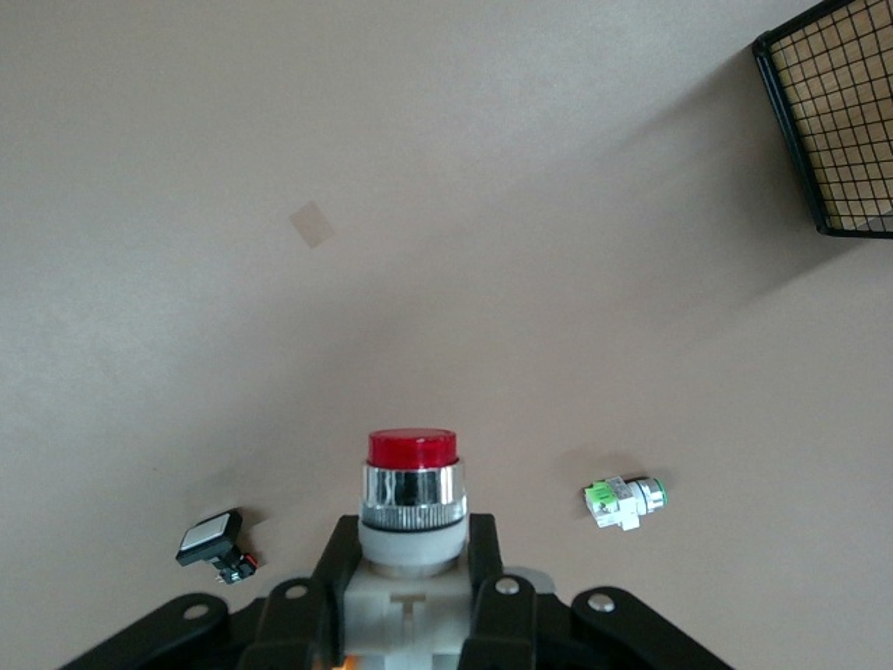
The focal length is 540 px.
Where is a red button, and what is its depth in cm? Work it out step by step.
Pixel: (398, 447)
Endpoints: (369, 449), (455, 449)
Span in pixels = 455 − 369 = 86 px
Real span ≈ 2.3 cm
Distance = focal length × real span / span in pixels = 540 × 2.3 / 86 = 14.4 cm
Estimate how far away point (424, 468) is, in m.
0.135
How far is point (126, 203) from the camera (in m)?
0.397
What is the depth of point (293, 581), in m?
0.119
